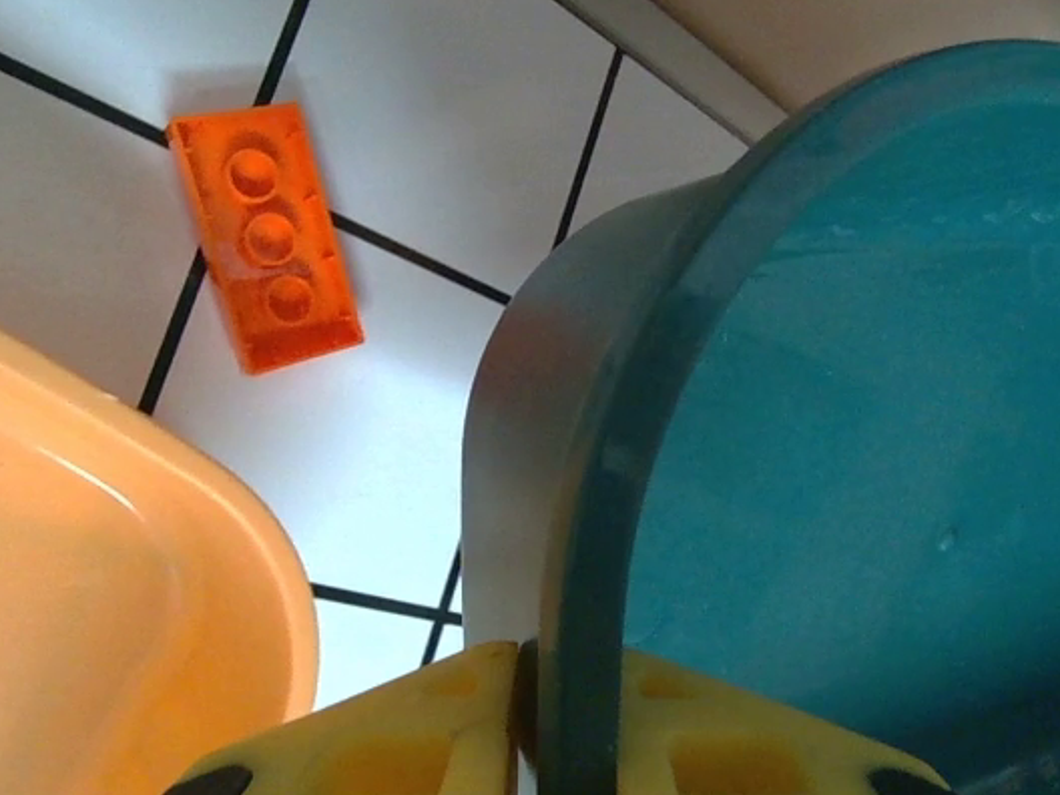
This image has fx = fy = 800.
Is the orange three-stud brick at (x=249, y=167) too wide for fingers limited to a 6.5 cm opening? Write 1 for yes and 0 for no.
0
Locate the teal container at (x=834, y=424) first; is the orange three-stud brick at (x=249, y=167) on its left or right side in the image?
Left.
Say right or left: which way should the orange tray at (x=111, y=609) move to be centred horizontally in this photo?
Right.
Assuming the teal container at (x=834, y=424) stays put, should the orange three-stud brick at (x=249, y=167) be carried down or up in the picture to reach it?
Down.
